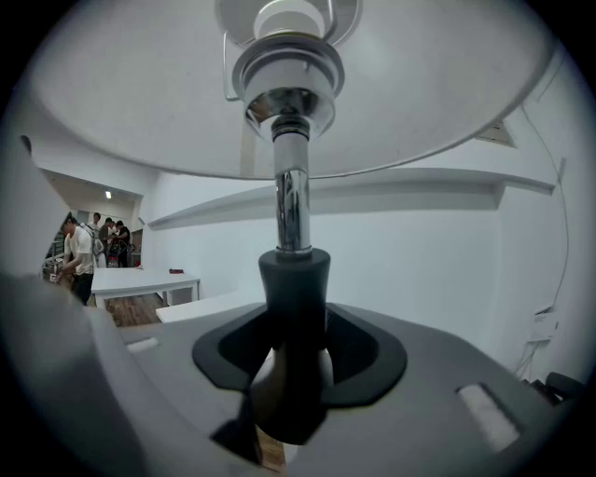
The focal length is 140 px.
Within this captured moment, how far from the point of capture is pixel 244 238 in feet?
3.35

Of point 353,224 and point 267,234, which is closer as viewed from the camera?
point 353,224

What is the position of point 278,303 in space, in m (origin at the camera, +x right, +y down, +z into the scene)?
(-0.011, 0.037, 0.077)

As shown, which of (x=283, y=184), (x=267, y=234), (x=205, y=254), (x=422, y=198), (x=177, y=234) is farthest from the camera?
(x=177, y=234)

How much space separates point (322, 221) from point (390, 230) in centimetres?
35.0

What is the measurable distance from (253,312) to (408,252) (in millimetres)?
726

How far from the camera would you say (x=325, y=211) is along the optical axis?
0.74 m

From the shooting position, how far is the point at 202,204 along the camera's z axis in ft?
3.67

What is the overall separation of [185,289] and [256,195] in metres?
1.42

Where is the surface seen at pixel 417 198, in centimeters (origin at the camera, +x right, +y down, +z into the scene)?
(58.3, -19.2, 54.6)

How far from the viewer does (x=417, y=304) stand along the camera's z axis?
516 mm

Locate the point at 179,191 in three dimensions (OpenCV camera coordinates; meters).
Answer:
(-1.462, -0.570, 1.387)

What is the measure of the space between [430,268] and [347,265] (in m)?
0.41

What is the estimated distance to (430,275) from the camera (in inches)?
19.76

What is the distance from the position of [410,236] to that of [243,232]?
1.06 m

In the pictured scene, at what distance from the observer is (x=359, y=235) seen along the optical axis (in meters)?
0.66

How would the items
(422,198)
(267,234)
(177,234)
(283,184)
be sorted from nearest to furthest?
(283,184), (422,198), (267,234), (177,234)

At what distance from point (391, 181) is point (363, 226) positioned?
26.9 centimetres

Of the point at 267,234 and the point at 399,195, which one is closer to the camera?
the point at 399,195

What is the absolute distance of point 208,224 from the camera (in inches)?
49.53

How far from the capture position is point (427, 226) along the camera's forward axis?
0.52 metres

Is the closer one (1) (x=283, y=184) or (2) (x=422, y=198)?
(1) (x=283, y=184)

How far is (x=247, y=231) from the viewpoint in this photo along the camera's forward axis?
101.5 cm
